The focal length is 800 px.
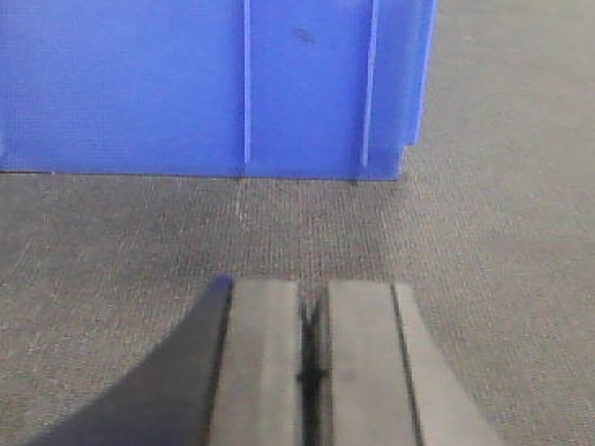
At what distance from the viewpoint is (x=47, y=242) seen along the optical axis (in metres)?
0.389

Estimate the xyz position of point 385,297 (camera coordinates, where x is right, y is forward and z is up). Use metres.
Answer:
(0.012, 0.109, -0.010)

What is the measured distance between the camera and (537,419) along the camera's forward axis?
300mm

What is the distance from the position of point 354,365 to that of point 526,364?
0.826 feet

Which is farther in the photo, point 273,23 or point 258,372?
point 273,23

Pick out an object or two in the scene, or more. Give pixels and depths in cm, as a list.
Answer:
- blue bin (133, 7): 40.1 cm

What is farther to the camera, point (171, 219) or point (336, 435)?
point (171, 219)

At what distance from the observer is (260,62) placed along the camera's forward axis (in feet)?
1.378

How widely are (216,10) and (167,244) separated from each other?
0.122m

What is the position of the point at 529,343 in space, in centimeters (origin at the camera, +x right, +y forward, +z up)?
(9.7, 33.9, -5.0)

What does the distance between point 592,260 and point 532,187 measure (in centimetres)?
7.8

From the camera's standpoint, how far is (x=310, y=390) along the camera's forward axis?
8.9cm

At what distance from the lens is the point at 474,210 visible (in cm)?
43.9

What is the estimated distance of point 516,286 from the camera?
0.376 metres

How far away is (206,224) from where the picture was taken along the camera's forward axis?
41.0 cm

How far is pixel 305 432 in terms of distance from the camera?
8.3 cm

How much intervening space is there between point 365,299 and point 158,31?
33.1cm

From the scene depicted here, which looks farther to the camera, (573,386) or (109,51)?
(109,51)
